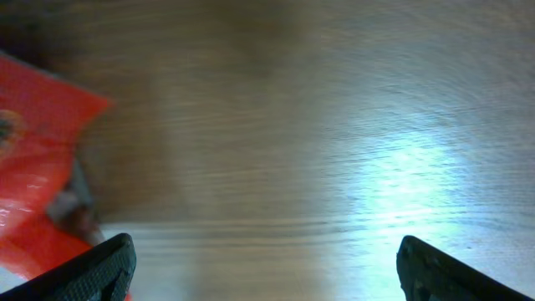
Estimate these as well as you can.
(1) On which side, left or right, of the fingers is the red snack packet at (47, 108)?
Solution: left
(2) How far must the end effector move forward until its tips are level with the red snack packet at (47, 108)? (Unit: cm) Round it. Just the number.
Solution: 5
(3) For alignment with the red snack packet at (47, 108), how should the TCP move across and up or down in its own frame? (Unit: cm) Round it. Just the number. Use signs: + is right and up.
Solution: [-11, 4]
